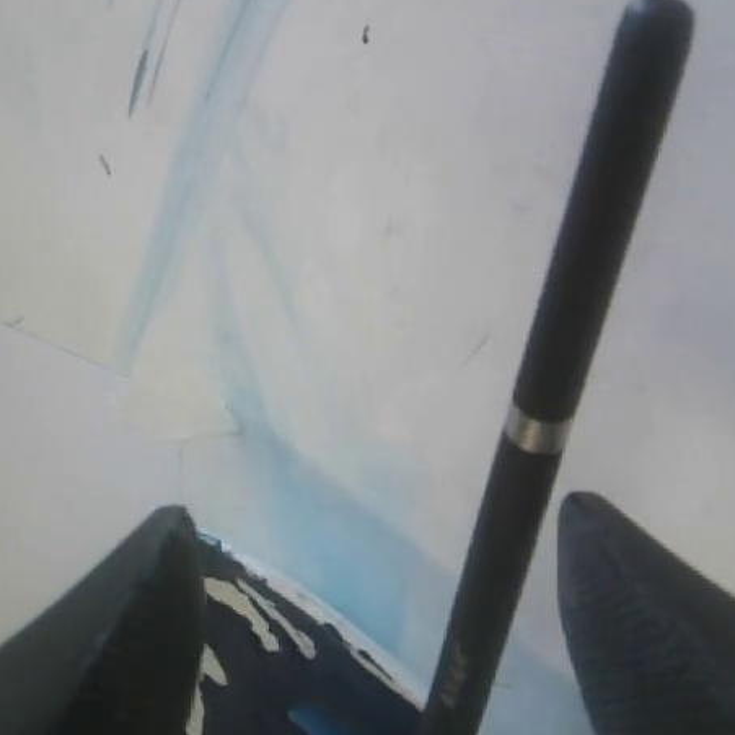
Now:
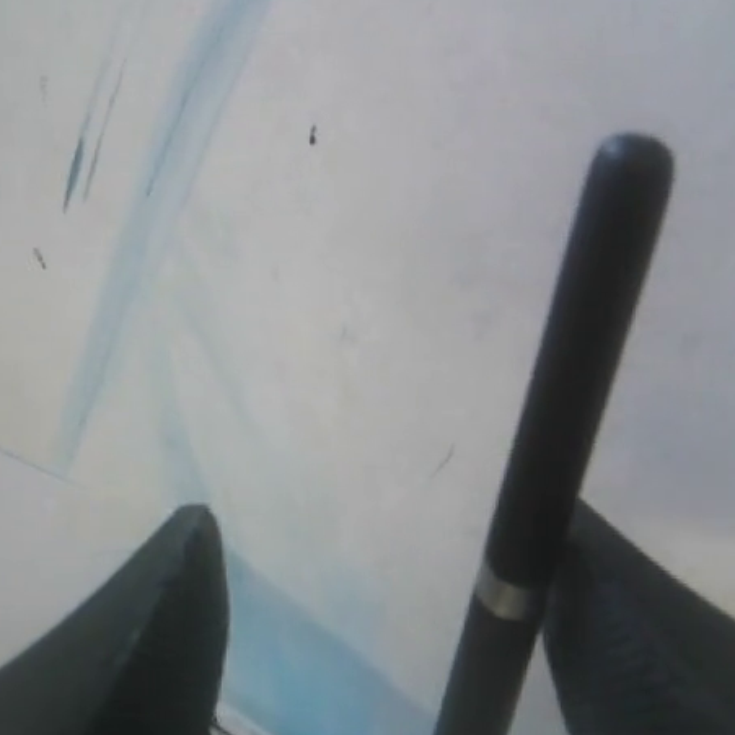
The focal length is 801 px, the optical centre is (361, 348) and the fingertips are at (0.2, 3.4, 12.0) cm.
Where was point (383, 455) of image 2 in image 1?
[421, 343]
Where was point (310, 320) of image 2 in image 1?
[357, 214]
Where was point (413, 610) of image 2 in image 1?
[442, 484]
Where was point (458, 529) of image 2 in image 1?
[488, 408]
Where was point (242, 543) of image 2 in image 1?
[288, 432]
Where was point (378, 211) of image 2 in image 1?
[425, 106]
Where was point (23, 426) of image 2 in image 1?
[88, 326]
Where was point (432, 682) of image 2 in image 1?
[458, 546]
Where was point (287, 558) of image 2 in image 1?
[330, 443]
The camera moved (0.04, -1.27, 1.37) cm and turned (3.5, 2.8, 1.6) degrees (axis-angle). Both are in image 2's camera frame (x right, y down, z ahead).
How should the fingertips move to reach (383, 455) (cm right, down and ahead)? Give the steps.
In image 1: (421, 343)
Lens distortion: small
With the camera's turn undone = (421, 343) rotated by (-3.5, -2.8, -1.6) degrees = (382, 391)
Parallax in y = 391 - 455 = -64 px
Pixels from centre = 391 - 348 = 43 px
Depth = (focal length · move down - pixels from centre · move ahead) / parallax = (801 · (-1.27) - 43 · 1.37) / (-64) = (-1017.27 - 58.91) / (-64) = -1076.18 / (-64) = 16.8 cm
Right of the camera = (x - centre x) · depth / focal length = (383 - 361) · 16.8 / 801 = 0.5 cm
Down from the camera = (y - centre y) · depth / focal length = (455 - 348) · 16.8 / 801 = 2.2 cm
Offset = (right, down, depth) - fingertips = (0.5, 2.2, 16.8) - (0.2, 3.4, 12.0) = (0.3, -1.2, 4.8) cm
Is that point where the fingertips would close? no
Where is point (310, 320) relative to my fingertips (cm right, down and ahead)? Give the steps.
In image 1: (357, 214)
Lens distortion: small
With the camera's turn undone = (357, 214) rotated by (-3.5, -2.8, -1.6) degrees = (315, 264)
Parallax in y = 264 - 320 = -56 px
Pixels from centre = 264 - 348 = -84 px
Depth = (focal length · move down - pixels from centre · move ahead) / parallax = (801 · (-1.27) - (-84) · 1.37) / (-56) = (-1017.27 - (-115.08)) / (-56) = -902.19 / (-56) = 16.1 cm
Right of the camera = (x - centre x) · depth / focal length = (310 - 361) · 16.1 / 801 = -1.0 cm
Down from the camera = (y - centre y) · depth / focal length = (320 - 348) · 16.1 / 801 = -0.6 cm
Offset = (right, down, depth) - fingertips = (-1.0, -0.6, 16.1) - (0.2, 3.4, 12.0) = (-1.2, -4.0, 4.1) cm
Is that point where the fingertips would close? no
